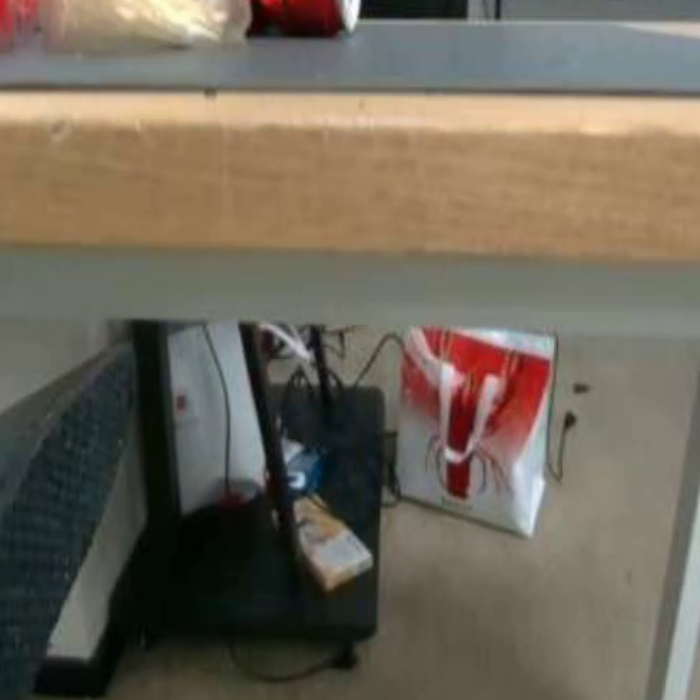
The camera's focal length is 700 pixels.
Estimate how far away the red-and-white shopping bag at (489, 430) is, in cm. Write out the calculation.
True size ≈ 28.3 cm
Edge pixels: (399, 424), (546, 435)
Size in pixels = √((546 - 399)² + (435 - 424)²) = 147 px
Depth = focal length × true size / size in pixels = 700 × 28.3 / 147 = 134.8 cm
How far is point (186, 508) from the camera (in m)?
1.151
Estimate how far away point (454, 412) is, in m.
1.312
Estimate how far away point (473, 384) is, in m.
1.296
